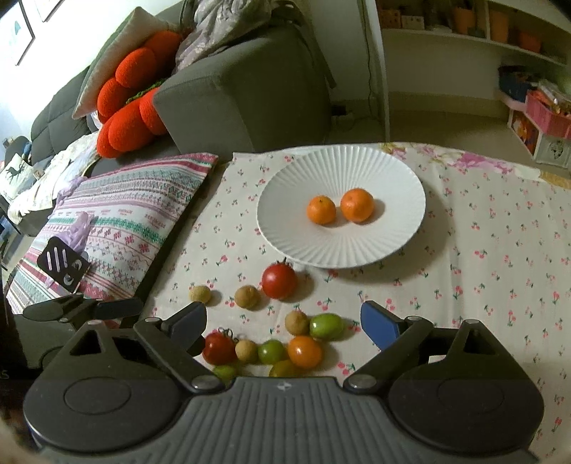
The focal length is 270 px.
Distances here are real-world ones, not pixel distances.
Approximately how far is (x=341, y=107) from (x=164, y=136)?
87.0 cm

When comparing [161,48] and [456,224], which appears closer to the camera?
[456,224]

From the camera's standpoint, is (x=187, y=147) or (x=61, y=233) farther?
(x=187, y=147)

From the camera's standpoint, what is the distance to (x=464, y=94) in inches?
35.91

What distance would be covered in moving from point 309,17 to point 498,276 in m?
1.10

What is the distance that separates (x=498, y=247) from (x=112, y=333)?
37.9 centimetres

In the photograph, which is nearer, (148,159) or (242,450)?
(242,450)

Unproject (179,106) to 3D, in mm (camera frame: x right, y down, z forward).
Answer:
(-194, -252, 421)

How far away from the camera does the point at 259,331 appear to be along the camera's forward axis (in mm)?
282

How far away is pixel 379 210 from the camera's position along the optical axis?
0.32 m

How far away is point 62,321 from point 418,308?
33.4cm

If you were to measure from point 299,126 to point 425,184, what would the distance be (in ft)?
1.40

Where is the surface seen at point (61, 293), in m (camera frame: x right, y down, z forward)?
(-0.359, 0.082, 0.311)

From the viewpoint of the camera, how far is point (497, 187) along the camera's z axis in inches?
12.05

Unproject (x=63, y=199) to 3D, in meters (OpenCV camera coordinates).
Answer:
(-0.645, -0.127, 0.573)

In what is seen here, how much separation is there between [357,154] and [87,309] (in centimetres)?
38.6

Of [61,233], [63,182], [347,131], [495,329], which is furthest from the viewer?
[347,131]

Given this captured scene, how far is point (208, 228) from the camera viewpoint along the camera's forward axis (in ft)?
1.33

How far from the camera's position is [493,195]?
0.30m

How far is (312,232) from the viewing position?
32.9 centimetres

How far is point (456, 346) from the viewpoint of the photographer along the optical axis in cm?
6.4

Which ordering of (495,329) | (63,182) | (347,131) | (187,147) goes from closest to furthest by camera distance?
(495,329)
(187,147)
(63,182)
(347,131)

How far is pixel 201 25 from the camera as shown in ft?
1.81
